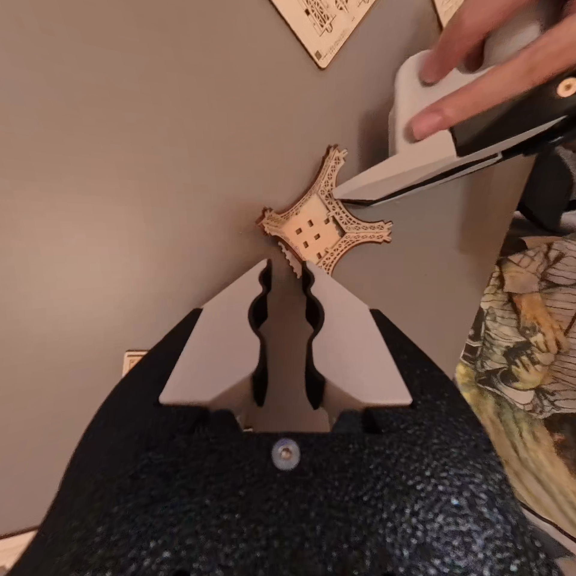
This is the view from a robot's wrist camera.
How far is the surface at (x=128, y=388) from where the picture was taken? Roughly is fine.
around 7 cm
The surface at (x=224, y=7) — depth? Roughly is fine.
around 13 cm
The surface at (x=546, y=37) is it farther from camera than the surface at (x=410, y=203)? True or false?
false
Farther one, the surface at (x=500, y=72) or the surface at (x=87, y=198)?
the surface at (x=87, y=198)
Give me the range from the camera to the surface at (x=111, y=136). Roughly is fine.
around 12 cm
